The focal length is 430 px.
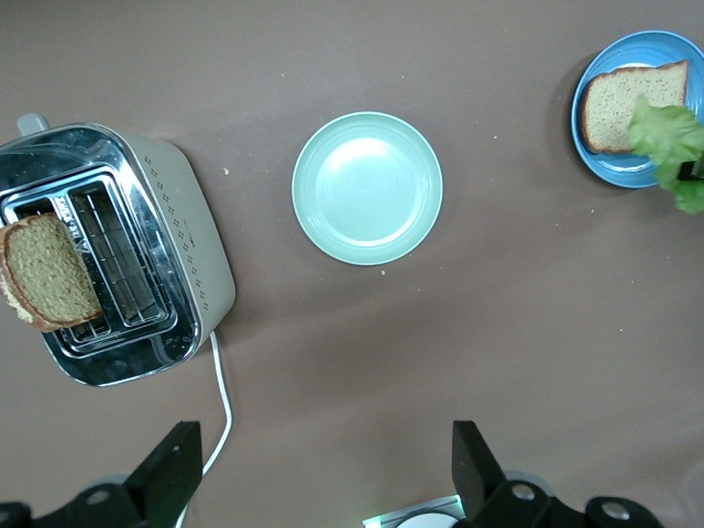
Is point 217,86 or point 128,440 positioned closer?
point 217,86

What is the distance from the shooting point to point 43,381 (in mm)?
613

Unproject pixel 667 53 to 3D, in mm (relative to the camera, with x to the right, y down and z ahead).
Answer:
(414, -286, 563)

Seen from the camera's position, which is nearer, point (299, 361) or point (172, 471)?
point (172, 471)

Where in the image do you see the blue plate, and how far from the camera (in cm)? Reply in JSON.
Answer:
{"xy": [615, 171], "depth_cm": 58.8}

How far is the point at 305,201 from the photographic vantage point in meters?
0.567

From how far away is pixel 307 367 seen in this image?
24.81 inches

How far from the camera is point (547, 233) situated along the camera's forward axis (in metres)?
0.610

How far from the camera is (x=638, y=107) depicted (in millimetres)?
521

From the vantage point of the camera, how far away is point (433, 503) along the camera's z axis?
68.6 centimetres

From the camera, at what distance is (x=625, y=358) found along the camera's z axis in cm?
65.4

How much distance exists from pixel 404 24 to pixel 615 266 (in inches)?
17.88

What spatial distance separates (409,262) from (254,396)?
0.304m

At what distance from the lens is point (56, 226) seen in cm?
40.6

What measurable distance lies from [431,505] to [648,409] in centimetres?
37.9

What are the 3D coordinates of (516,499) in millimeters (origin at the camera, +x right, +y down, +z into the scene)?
(38, 55, 101)

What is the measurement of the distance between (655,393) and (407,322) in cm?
41.7
